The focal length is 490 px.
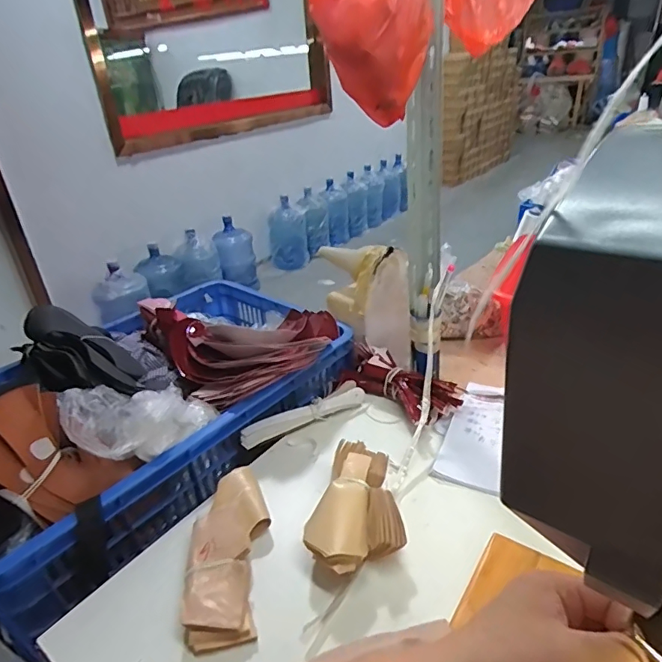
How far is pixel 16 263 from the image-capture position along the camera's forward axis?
6.537 ft

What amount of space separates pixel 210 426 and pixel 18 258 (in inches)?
69.83

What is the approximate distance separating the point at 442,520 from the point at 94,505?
1.261 feet

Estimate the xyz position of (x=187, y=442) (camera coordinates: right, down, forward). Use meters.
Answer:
(-0.179, 0.140, 0.607)

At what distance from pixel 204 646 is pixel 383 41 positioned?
1.960 ft

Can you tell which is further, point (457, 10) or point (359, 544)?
point (457, 10)

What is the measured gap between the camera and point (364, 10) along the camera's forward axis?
17.57 inches

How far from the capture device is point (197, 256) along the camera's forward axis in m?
2.363

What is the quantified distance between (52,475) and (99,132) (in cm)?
163.5

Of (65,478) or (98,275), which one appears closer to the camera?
(65,478)

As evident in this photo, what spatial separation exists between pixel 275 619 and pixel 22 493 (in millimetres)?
298

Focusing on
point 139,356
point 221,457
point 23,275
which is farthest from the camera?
point 23,275

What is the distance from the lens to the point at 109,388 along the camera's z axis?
606 mm

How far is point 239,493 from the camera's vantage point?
55.7 cm

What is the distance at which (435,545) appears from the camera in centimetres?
52.7

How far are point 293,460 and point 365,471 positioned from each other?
140mm

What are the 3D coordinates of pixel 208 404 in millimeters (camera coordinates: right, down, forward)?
(-169, 101, 669)

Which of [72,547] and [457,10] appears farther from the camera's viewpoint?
[457,10]

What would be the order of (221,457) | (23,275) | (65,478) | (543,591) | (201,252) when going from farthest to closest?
(201,252)
(23,275)
(221,457)
(65,478)
(543,591)

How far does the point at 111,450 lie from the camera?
0.552 metres

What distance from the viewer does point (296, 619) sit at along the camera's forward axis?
1.500 feet

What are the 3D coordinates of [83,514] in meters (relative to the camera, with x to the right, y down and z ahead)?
(-0.260, 0.193, 0.511)

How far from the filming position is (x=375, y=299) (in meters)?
0.800
